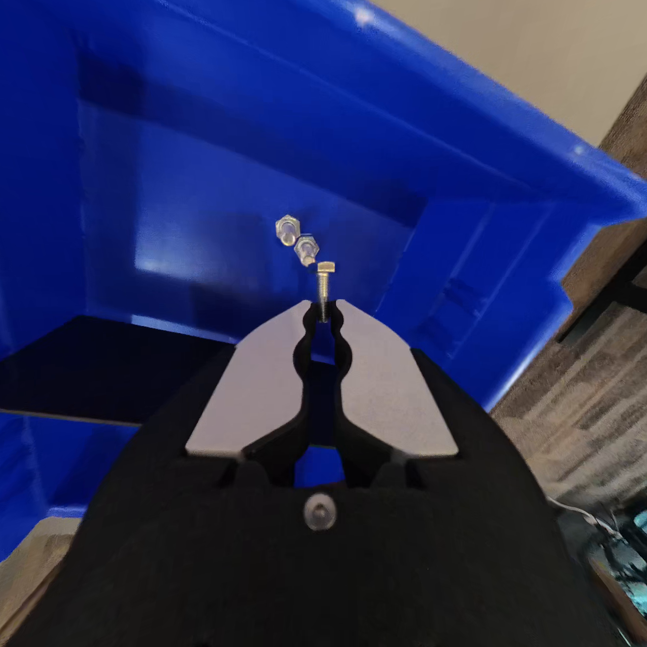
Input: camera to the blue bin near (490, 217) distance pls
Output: 121 mm
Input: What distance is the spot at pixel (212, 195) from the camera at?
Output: 150 mm
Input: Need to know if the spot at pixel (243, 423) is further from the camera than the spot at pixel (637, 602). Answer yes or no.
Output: no
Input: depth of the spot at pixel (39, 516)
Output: 183 mm
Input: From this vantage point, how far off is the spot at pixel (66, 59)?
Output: 114 mm
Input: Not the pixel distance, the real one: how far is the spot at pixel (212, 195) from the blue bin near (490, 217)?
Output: 141 mm
